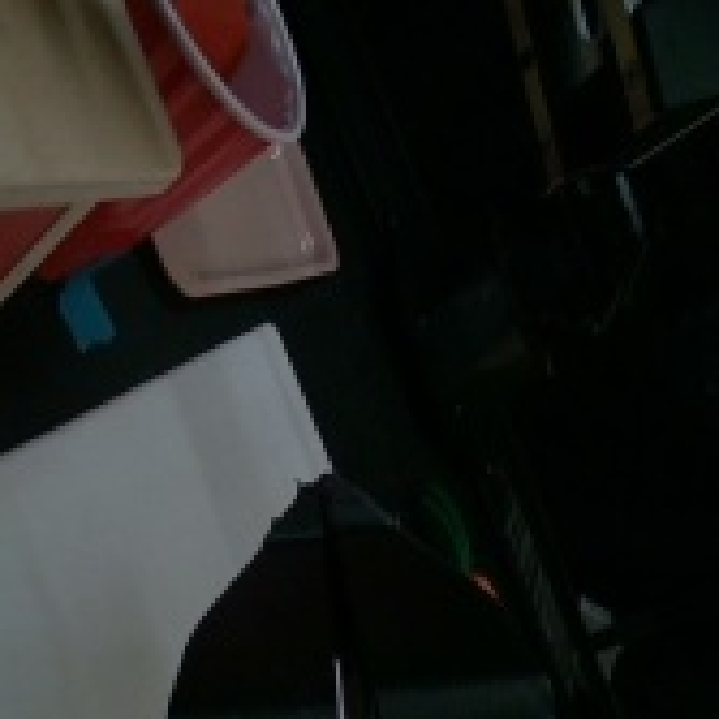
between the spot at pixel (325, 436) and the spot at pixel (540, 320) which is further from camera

spot at pixel (540, 320)

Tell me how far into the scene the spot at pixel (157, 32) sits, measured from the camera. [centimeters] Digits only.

20.2

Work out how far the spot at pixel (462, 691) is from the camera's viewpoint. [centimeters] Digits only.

7.4

